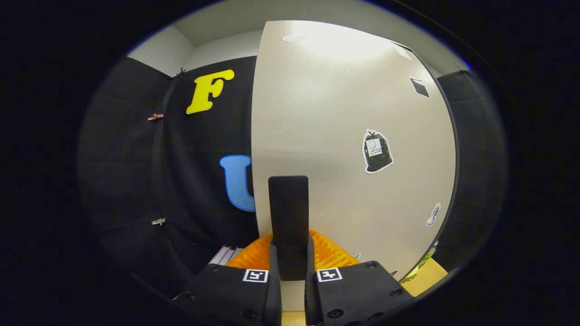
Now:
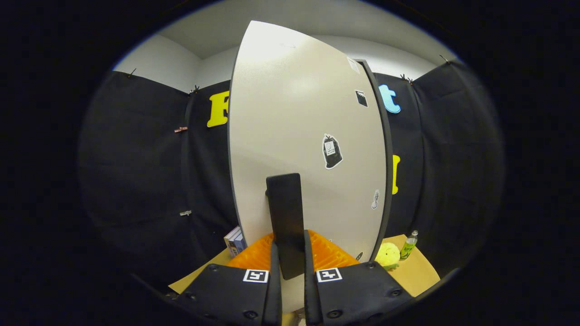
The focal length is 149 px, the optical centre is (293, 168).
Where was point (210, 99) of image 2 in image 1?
[195, 81]
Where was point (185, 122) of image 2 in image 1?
[161, 109]
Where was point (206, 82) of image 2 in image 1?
[195, 64]
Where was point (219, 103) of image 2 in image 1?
[204, 85]
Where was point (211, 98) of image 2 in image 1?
[196, 80]
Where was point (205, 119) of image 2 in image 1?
[186, 105]
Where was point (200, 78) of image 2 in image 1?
[189, 61]
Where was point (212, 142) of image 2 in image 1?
[190, 133]
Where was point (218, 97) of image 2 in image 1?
[204, 79]
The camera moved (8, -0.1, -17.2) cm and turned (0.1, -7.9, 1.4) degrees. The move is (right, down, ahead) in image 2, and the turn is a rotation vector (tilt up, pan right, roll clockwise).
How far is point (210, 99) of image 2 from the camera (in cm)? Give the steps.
Match in image 1: (195, 81)
Lens distortion: too large to triangulate
Estimated depth ≈ 85.1 cm
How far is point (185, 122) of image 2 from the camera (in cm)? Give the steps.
Match in image 1: (161, 109)
Lens distortion: too large to triangulate
Estimated depth ≈ 87.5 cm
